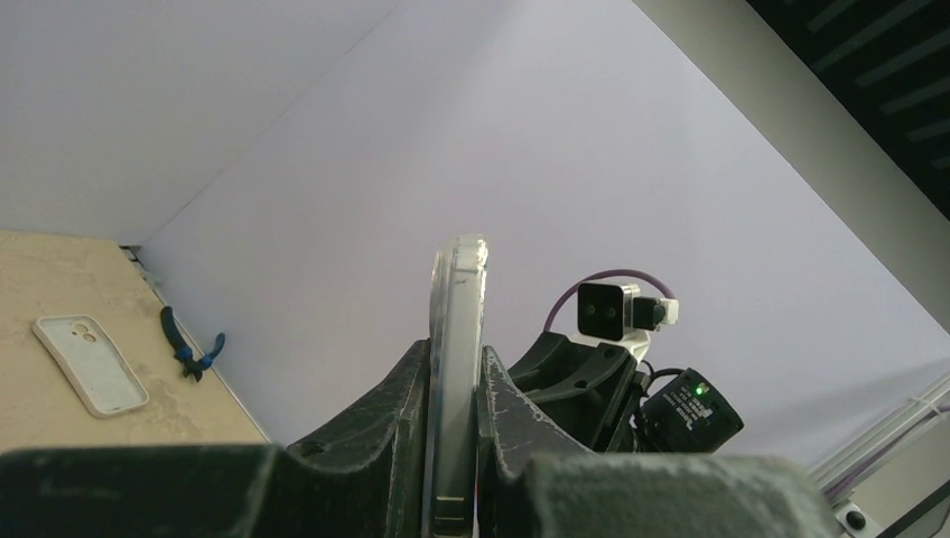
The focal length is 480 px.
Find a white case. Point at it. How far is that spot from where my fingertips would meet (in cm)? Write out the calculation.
Where the fingertips would meet: at (456, 352), depth: about 14.8 cm
White case: at (81, 346), depth: about 61.3 cm
Forward = object depth - fingertip depth = 61.3 - 14.8 = 46.5 cm
Right of the fingertips: about -51.0 cm
Down from the fingertips: about 7.1 cm
Total distance = sqrt(forward^2 + right^2 + down^2) = sqrt(46.5^2 + (-51.0)^2 + 7.1^2) = 69.4 cm
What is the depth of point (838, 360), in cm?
74.1
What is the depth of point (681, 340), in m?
0.771
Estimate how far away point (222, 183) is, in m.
0.875
